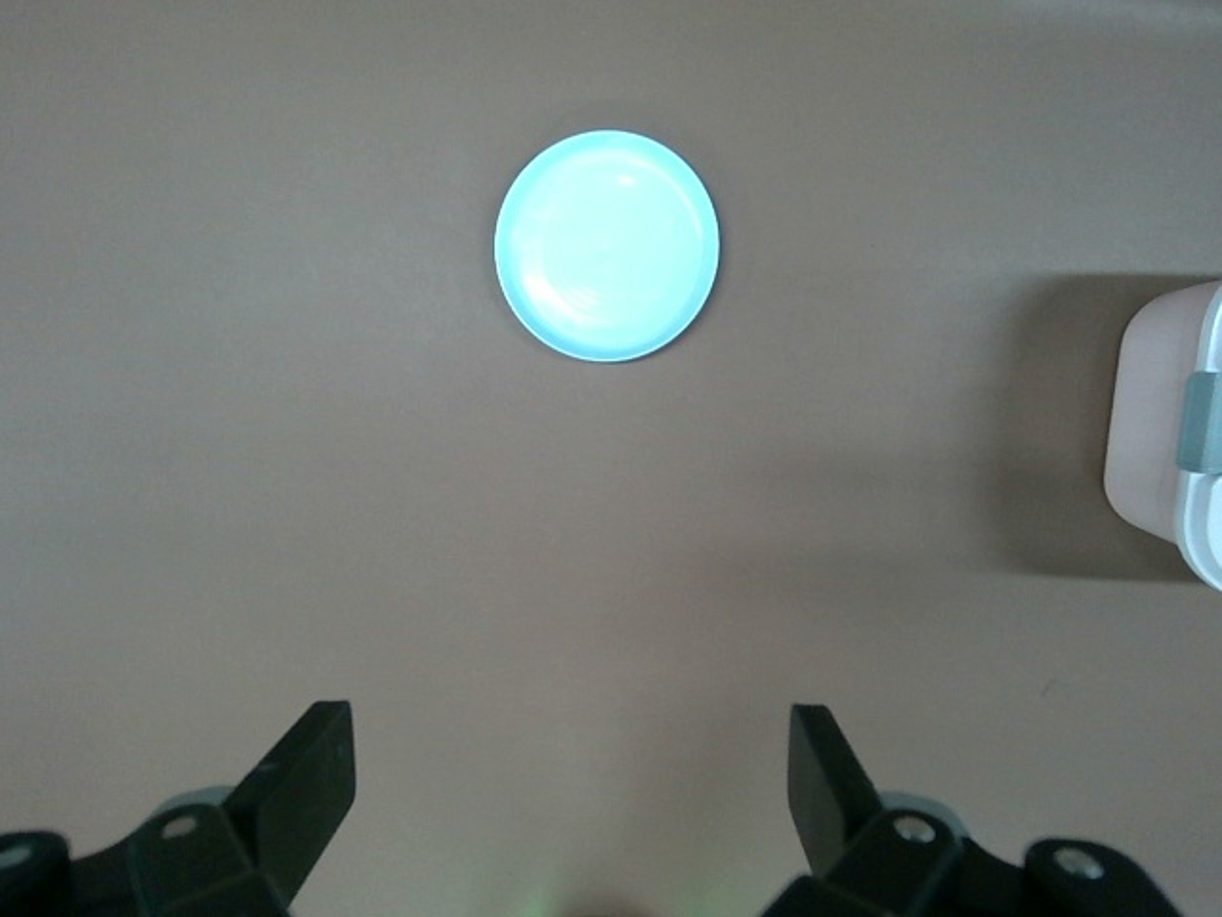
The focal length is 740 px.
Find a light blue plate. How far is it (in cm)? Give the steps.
Pixel: (608, 247)
Edges: (607, 130), (607, 360)
Size in the image = 360 − 130 = 230 px
Real size ≈ 18.6 cm
Depth = focal length × real size ÷ size in the image = 740 × 18.6 ÷ 230 = 59.8 cm
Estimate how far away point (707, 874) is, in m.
0.703
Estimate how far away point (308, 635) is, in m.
0.692
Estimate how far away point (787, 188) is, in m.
0.613
